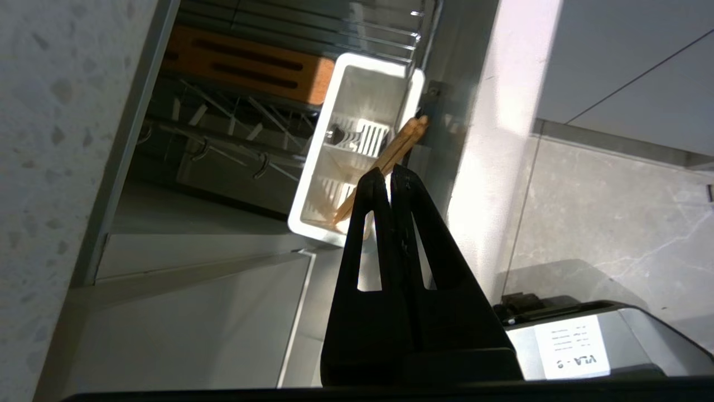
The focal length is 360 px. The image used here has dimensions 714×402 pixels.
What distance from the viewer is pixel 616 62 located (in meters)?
0.504

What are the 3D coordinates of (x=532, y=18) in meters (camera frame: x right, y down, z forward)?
(0.053, -0.055, 0.104)

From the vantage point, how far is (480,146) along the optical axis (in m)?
0.104

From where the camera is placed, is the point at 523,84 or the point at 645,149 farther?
the point at 645,149

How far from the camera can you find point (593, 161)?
0.818 metres

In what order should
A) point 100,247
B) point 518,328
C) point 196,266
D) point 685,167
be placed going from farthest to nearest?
point 685,167 → point 518,328 → point 196,266 → point 100,247

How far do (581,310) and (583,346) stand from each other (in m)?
0.057

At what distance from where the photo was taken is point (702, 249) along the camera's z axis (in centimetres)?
80.6

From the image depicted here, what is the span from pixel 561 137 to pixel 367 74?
67.2 centimetres

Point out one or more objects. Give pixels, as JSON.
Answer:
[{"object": "white plastic utensil holder", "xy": [320, 185]}]

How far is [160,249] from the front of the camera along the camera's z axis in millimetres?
178

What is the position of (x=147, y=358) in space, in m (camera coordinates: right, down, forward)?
(-0.099, 0.074, 0.175)

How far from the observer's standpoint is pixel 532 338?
0.583 m

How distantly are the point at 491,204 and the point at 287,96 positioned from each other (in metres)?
0.278

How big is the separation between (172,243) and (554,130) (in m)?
0.865

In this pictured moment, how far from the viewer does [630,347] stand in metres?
0.567

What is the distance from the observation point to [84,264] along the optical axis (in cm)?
14.0

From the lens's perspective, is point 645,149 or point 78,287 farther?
point 645,149
